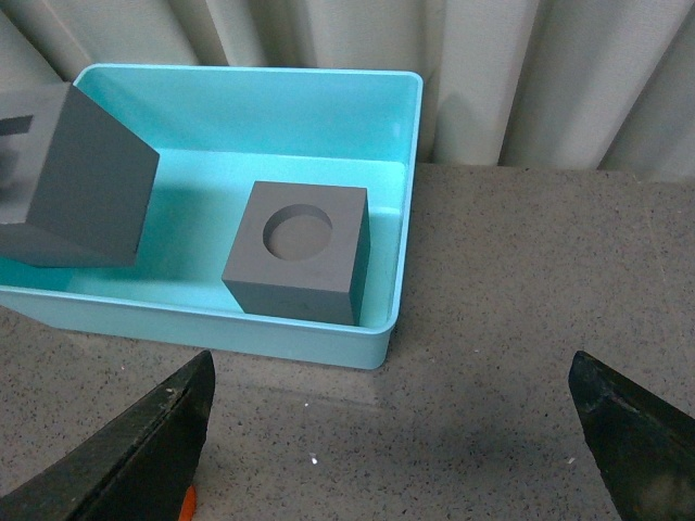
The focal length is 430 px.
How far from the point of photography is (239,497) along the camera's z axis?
0.974 feet

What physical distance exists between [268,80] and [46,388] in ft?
1.052

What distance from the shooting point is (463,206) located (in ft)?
1.349

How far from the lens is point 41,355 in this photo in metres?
0.364

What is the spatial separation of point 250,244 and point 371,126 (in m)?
0.183

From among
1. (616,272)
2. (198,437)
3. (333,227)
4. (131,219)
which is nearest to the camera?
(198,437)

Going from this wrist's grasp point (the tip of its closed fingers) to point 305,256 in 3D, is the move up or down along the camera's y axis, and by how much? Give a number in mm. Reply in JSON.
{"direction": "up", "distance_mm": 29}

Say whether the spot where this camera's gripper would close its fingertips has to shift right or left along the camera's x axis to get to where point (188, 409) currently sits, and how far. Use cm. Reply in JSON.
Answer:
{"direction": "left", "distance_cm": 3.9}

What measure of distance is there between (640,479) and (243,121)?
0.426 m

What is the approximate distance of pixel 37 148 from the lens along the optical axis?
0.276 metres

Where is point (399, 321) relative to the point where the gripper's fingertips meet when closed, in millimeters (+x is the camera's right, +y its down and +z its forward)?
(34, 23, 254)

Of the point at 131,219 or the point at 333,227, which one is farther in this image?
the point at 131,219

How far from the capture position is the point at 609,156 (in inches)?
17.32

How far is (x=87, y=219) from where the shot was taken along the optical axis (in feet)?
0.980

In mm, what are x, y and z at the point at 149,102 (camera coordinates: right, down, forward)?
(-198, -163, 427)

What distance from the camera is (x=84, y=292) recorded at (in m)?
0.393

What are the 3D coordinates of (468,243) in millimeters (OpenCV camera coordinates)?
(108, -20, 389)

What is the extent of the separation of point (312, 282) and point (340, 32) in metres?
0.219

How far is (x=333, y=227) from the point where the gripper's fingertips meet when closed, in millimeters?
217

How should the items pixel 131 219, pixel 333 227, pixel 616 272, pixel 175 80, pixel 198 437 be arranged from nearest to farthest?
1. pixel 198 437
2. pixel 333 227
3. pixel 131 219
4. pixel 616 272
5. pixel 175 80

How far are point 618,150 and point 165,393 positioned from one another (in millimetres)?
496

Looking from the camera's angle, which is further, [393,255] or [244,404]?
[393,255]

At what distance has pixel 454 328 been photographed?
1.143 ft

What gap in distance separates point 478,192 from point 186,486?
0.386 meters

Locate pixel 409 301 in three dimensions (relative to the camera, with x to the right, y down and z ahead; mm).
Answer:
(52, 30, 363)

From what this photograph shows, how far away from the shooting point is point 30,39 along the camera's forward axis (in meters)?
0.407

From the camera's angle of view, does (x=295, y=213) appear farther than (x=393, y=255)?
No
